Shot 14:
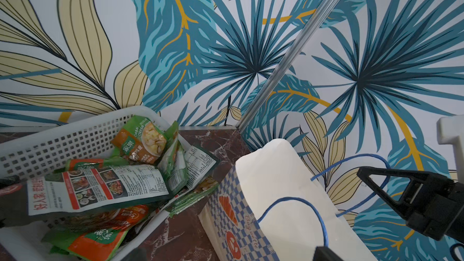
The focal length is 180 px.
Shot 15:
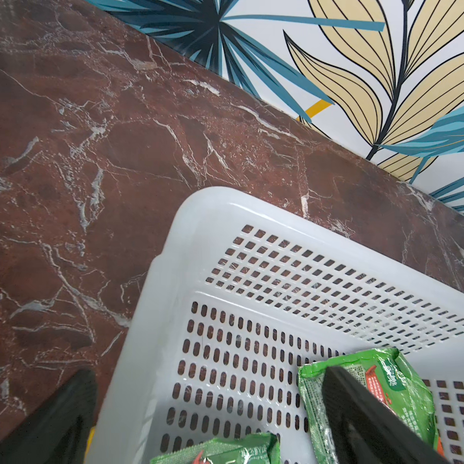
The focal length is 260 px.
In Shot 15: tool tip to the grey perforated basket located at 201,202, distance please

0.097 m

